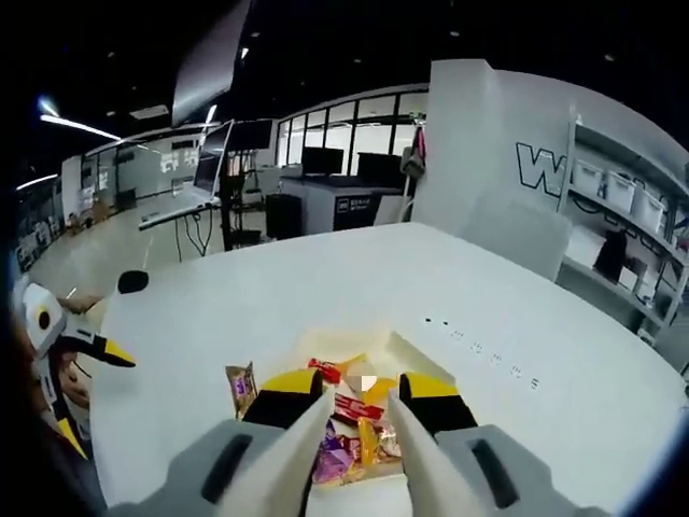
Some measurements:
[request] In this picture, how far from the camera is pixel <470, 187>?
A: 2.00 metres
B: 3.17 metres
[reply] A: 2.00 metres
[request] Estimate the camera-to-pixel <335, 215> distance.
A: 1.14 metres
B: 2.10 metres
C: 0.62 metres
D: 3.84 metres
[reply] B: 2.10 metres
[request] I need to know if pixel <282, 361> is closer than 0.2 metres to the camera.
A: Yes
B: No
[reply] B: No
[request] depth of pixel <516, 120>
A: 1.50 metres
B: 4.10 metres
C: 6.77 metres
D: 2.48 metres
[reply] A: 1.50 metres
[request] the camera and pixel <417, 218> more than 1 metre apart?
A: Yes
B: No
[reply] A: Yes
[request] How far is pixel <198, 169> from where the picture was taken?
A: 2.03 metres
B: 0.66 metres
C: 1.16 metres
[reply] B: 0.66 metres
